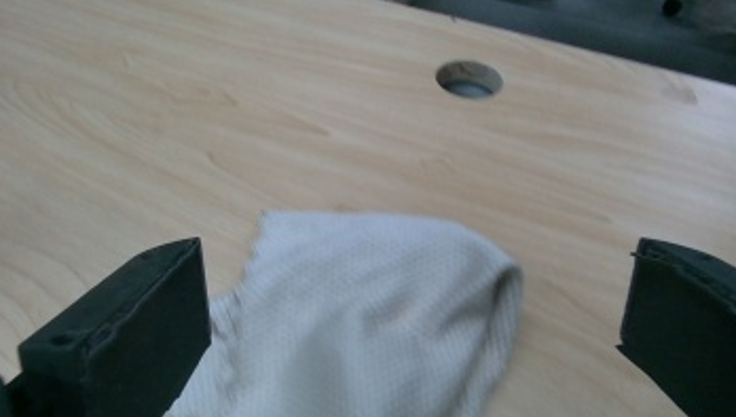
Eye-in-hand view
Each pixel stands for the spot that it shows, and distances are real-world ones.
distance from the spot at pixel column 231, row 37 to the spot at pixel column 641, row 212 - 32.3 centimetres
the spot at pixel column 343, row 24 camera depth - 39.3 centimetres
Distance (the spot at pixel column 79, row 121, the spot at pixel column 343, row 24) - 21.4 centimetres
